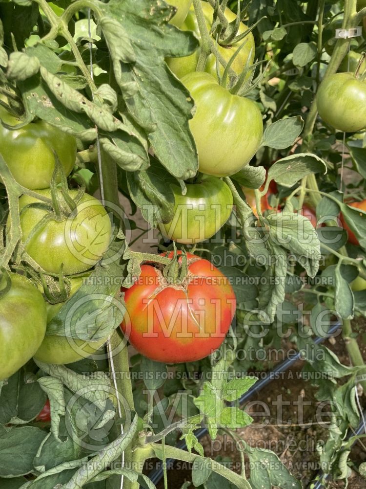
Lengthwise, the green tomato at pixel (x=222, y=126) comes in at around 7 centimetres.
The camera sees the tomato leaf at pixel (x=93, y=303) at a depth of 48 centimetres.
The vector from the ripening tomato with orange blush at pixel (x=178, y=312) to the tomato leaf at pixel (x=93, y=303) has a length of 10 centimetres.
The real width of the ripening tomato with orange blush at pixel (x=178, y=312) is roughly 10 centimetres.
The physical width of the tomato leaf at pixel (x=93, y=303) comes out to 4 centimetres.
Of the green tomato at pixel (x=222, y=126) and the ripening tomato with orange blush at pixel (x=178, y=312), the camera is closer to the green tomato.
